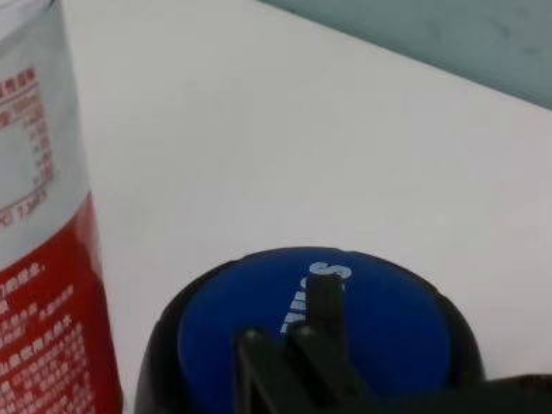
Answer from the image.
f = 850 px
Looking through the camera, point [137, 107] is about 14.6 inches away.
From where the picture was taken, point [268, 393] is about 5.2 inches away.
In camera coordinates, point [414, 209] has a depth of 12.0 inches.
